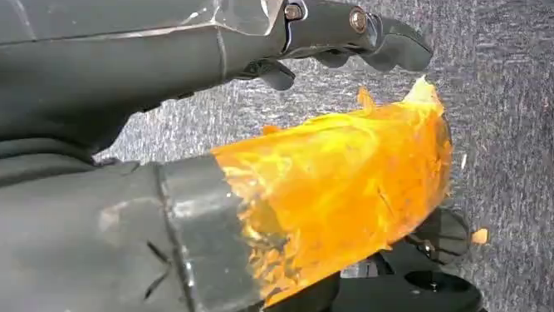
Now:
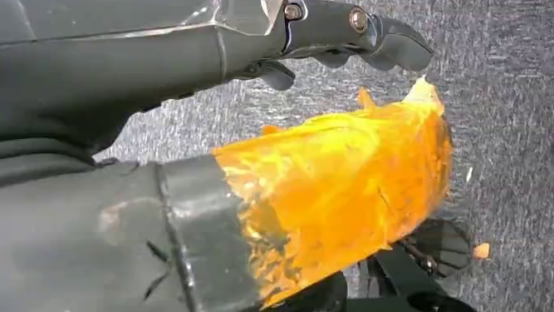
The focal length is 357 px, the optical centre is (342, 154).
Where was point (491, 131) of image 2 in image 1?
[483, 118]
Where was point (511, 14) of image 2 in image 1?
[496, 1]
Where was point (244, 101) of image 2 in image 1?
[238, 101]
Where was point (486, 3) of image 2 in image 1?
out of view
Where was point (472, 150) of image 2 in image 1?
[465, 137]
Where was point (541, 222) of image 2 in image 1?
[537, 204]
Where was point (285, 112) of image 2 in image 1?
[278, 111]
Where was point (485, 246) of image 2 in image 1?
[483, 232]
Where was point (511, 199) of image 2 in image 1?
[506, 183]
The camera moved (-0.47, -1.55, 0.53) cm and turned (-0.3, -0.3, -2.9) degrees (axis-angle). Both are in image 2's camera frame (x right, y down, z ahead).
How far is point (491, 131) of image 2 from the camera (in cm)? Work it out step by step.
Match in image 1: (483, 118)
Lens distortion: small
With the camera's turn undone = (483, 118) rotated by (0.3, 0.3, 2.9) degrees = (487, 123)
Shift in y = 123 - 131 = -8 px, too small to triangulate
Depth ≈ 62.0 cm
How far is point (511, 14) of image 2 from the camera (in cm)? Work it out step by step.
Match in image 1: (496, 1)
Lens distortion: small
With the camera's turn undone = (496, 1) rotated by (0.3, 0.3, 2.9) degrees = (506, 7)
Shift in y = 7 - 14 = -7 px, too small to triangulate
Depth ≈ 61.1 cm
